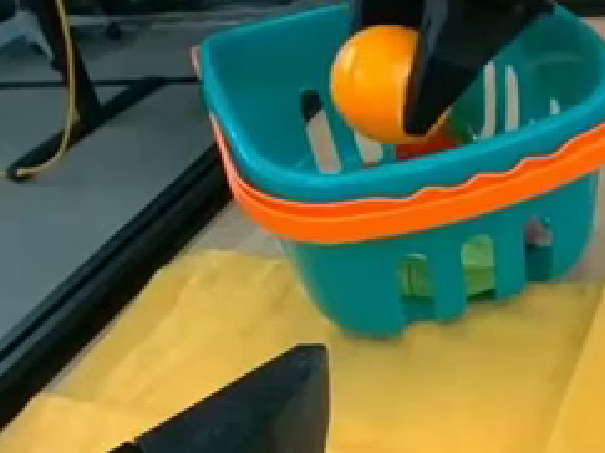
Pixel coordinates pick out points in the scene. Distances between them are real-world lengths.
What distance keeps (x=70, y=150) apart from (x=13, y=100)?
735 mm

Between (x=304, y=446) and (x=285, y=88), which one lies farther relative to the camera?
(x=285, y=88)

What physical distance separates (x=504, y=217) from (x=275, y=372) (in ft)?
0.71

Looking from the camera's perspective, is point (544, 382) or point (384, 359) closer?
point (544, 382)

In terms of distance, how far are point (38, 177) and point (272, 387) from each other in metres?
2.82

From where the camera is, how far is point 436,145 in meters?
0.40

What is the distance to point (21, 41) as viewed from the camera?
13.005 feet

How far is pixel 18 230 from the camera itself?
249.0 cm

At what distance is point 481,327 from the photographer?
0.33 metres

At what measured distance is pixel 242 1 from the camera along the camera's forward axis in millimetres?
3735

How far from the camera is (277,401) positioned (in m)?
0.09

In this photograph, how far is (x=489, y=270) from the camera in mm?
317

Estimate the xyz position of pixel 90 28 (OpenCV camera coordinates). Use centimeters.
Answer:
(-93.7, -90.5, 397.1)

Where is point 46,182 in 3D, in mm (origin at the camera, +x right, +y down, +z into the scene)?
(-777, -134, 2727)

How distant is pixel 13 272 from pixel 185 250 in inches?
76.65

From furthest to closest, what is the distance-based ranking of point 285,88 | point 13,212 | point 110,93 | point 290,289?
point 110,93 → point 13,212 → point 285,88 → point 290,289

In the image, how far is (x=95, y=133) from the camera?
9.830 ft
